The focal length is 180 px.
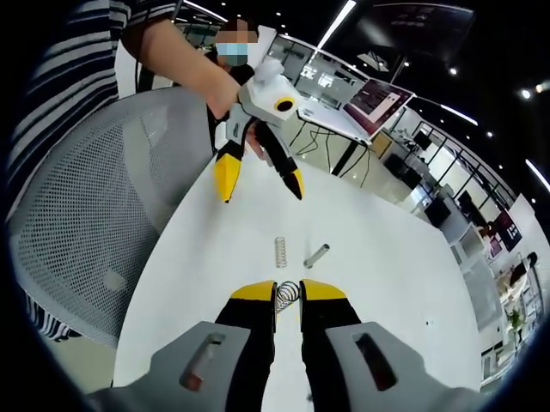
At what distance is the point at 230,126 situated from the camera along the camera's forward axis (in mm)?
191

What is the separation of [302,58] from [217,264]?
5645mm

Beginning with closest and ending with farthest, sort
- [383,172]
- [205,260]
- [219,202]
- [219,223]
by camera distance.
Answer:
[205,260] < [219,223] < [219,202] < [383,172]

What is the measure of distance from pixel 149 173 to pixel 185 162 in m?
0.096

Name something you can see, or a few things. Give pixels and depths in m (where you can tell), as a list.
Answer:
- loose spring (281, 251): 0.286 m
- mesh chair (95, 223)

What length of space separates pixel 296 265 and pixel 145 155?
0.296 metres

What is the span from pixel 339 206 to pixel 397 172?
5.073m

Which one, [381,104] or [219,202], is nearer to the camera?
[219,202]

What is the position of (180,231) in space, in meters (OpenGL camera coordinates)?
(-0.150, -0.041, -0.241)

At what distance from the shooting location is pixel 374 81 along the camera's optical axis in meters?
0.595

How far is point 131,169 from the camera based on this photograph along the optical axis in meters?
0.186

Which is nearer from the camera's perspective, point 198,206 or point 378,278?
point 198,206

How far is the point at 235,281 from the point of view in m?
0.223

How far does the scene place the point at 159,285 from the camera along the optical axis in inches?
6.78

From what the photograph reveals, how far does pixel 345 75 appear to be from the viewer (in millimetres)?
4093

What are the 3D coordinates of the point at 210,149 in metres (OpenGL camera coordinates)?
(-0.167, 0.126, -0.390)

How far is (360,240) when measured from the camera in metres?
0.395

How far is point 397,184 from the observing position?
3.953 metres
